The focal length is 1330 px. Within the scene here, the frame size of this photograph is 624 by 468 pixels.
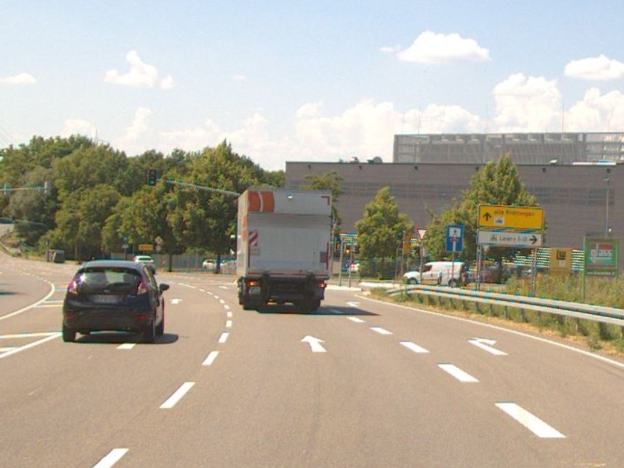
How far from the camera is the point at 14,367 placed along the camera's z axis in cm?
1975

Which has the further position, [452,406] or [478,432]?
[452,406]

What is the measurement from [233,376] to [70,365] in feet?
9.72

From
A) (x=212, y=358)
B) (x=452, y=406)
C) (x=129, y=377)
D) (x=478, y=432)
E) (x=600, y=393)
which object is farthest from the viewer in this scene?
(x=212, y=358)

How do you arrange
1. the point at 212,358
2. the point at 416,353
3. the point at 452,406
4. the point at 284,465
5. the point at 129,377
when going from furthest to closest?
the point at 416,353 → the point at 212,358 → the point at 129,377 → the point at 452,406 → the point at 284,465

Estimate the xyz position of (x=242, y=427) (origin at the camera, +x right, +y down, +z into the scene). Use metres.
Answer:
(-0.65, 1.74, 12.71)

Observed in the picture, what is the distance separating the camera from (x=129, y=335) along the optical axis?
2475cm

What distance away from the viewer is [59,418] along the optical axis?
13.3m

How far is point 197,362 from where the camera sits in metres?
20.9

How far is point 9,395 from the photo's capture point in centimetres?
1568

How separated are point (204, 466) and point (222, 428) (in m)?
2.40

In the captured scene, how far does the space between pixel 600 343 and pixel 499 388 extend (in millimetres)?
8601

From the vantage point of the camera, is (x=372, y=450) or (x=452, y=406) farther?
(x=452, y=406)

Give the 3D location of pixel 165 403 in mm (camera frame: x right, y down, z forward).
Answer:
(-1576, 1757, 14742)

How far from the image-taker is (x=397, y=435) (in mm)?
12172

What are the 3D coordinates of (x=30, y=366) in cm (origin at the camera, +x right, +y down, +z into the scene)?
(-401, 182, 1981)

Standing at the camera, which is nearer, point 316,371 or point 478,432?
point 478,432

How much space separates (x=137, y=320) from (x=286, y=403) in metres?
9.87

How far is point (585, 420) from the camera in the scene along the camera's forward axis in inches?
533

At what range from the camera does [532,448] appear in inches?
446

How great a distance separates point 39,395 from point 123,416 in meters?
2.59

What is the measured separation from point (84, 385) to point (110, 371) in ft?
7.22

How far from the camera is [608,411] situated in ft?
47.1
